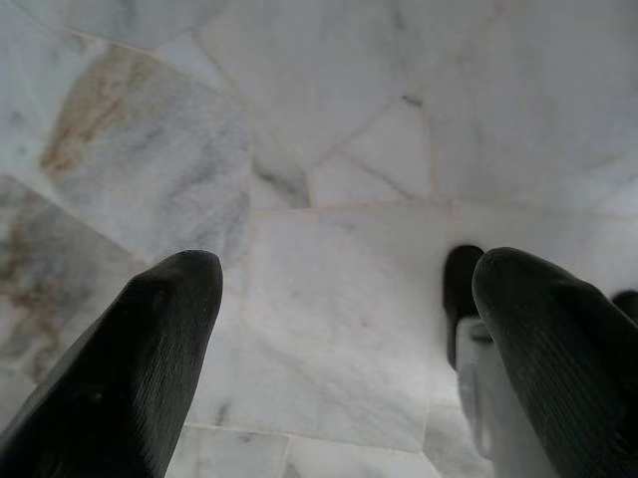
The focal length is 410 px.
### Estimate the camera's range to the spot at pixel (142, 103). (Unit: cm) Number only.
67.9

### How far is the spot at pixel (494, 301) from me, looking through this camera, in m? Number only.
0.092

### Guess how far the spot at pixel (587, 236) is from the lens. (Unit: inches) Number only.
23.0

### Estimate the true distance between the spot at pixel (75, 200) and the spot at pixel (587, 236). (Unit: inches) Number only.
32.6

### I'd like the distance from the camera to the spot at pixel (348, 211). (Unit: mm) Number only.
636

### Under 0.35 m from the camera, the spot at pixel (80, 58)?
No

